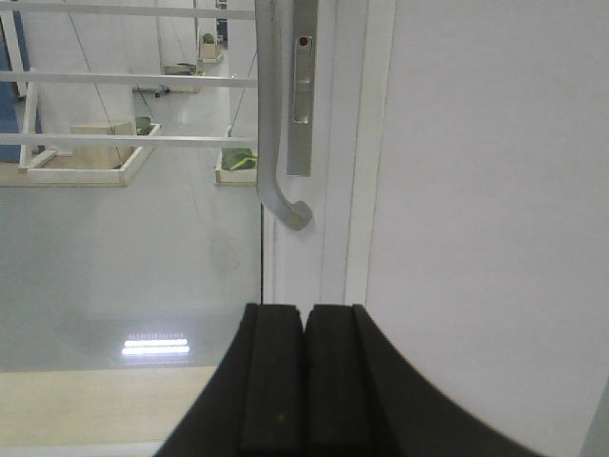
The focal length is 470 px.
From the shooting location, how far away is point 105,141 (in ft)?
1.657

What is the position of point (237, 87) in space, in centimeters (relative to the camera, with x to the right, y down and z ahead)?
(-6.8, -13.6, 49.6)

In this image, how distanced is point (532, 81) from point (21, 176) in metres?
0.572

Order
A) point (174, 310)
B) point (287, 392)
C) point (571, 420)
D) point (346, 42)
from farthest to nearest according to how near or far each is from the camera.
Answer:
point (571, 420) > point (174, 310) > point (346, 42) > point (287, 392)

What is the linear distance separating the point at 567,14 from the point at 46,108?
1.831 feet

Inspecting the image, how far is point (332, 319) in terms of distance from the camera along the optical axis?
0.105 m

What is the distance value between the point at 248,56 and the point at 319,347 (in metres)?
0.441

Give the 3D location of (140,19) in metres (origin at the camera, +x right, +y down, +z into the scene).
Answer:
(-0.158, -0.192, 0.462)

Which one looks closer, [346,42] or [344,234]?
[346,42]

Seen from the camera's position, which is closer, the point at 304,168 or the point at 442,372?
the point at 304,168

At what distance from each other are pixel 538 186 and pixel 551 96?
10.8 cm

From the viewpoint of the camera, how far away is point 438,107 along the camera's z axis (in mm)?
532

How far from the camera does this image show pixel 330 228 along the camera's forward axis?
566 mm

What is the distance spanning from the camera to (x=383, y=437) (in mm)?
72

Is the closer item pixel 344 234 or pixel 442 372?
pixel 344 234

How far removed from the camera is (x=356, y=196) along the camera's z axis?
0.561m

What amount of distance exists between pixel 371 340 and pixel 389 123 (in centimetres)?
46.4

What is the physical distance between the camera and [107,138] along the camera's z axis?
503 millimetres

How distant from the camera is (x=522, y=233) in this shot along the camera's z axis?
1.979 feet

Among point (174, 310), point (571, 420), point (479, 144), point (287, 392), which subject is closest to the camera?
point (287, 392)

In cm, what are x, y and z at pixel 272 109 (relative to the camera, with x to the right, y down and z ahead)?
(-2.9, -10.6, 46.8)

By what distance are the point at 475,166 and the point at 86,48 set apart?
445 millimetres

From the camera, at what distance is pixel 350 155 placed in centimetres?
53.4
